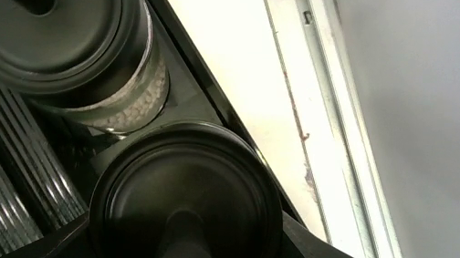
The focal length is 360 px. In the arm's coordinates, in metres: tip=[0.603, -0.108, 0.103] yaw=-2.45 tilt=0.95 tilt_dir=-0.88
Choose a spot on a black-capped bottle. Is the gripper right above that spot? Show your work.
Black-capped bottle: at (185, 197)
Spot straight below the gripper: (188, 215)
Offset right in the image ≈ 0.001 m
Offset up in the image ≈ 0.007 m
Image right, in the arm's axes = (cos(yaw), sin(yaw)) = (cos(-2.45), sin(-2.45)) = (-0.770, -0.638)
Image up, in the arm's axes = (-sin(yaw), cos(yaw)) = (0.638, -0.770)
Move = offset right × image right + offset up × image up = 0.001 × (-0.770, -0.638) + 0.007 × (0.638, -0.770) = (0.004, -0.006) m
Target = tip + move = (0.603, -0.108) + (0.004, -0.006) = (0.607, -0.114) m
Distance to move = √(0.004² + (-0.006)²) = 0.007 m
Lined up (within 0.02 m)? 0.007 < 0.02, so yes
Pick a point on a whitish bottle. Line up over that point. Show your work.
Whitish bottle: at (62, 38)
Spot straight below the gripper: (188, 215)
Offset right in the image ≈ -0.040 m
Offset up in the image ≈ 0.059 m
Image right, in the arm's axes = (cos(yaw), sin(yaw)) = (cos(-2.45), sin(-2.45)) = (-0.770, -0.638)
Image up, in the arm's axes = (-sin(yaw), cos(yaw)) = (0.638, -0.770)
Move = offset right × image right + offset up × image up = -0.040 × (-0.770, -0.638) + 0.059 × (0.638, -0.770) = (0.068, -0.020) m
Target = tip + move = (0.603, -0.108) + (0.068, -0.020) = (0.671, -0.128) m
Distance to move = √(0.068² + (-0.020)²) = 0.071 m
Lined up to begin with (within 0.02 m)? 0.071 ≥ 0.02, so no
